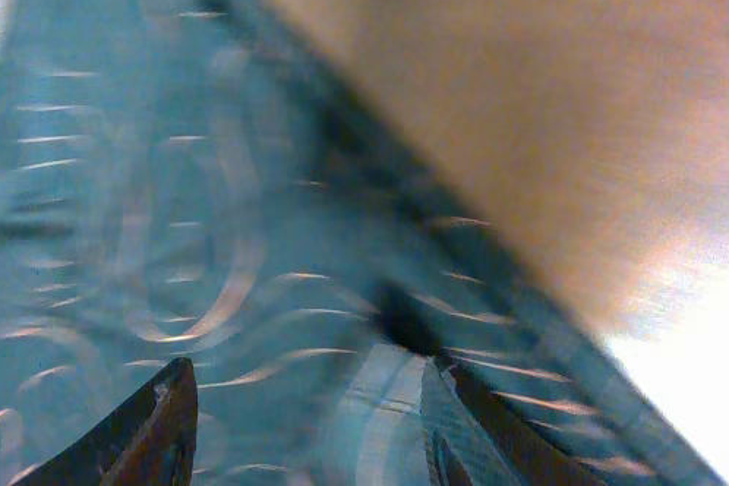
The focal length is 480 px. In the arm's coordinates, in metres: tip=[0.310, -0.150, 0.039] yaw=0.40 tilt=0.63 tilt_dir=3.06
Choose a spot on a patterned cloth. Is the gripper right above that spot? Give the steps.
Patterned cloth: pixel (195, 207)
Where the gripper would land: (405, 316)
Error right in the image ~ -0.085 m
Error up in the image ~ 0.026 m
Image right, in the arm's axes = (cos(yaw), sin(yaw)) = (cos(0.40), sin(0.40)) = (0.921, 0.389)
Image up, in the arm's axes = (-sin(yaw), cos(yaw)) = (-0.389, 0.921)
Move = error right * image right + error up * image up = -0.085 * (0.921, 0.389) + 0.026 * (-0.389, 0.921) = (-0.088, -0.009) m
Goal = tip + move = (0.310, -0.150) + (-0.088, -0.009) = (0.222, -0.159) m
Length of the move = sqrt((-0.088)**2 + (-0.009)**2) = 0.088 m
Lined up (within 0.02 m)? 0.088 >= 0.02, so no
